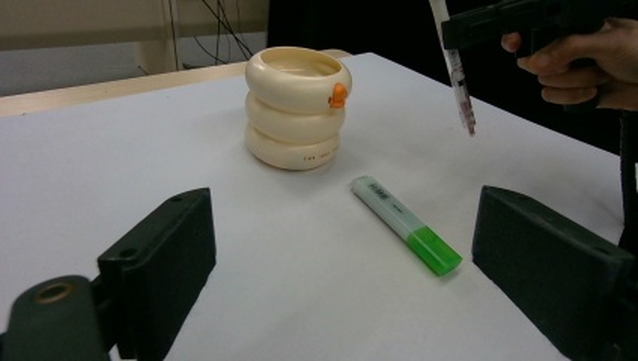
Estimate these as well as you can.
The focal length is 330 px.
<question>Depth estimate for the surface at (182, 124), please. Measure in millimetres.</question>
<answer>I'd estimate 376 mm.</answer>
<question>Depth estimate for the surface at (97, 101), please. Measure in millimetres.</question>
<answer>I'd estimate 385 mm.</answer>
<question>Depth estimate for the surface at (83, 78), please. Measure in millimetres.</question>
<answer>I'd estimate 1797 mm.</answer>
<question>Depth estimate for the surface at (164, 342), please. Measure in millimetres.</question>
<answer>I'd estimate 69 mm.</answer>
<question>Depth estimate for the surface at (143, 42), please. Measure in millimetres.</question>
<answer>I'd estimate 1807 mm.</answer>
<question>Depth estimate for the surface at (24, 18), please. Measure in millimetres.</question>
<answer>I'd estimate 1240 mm.</answer>
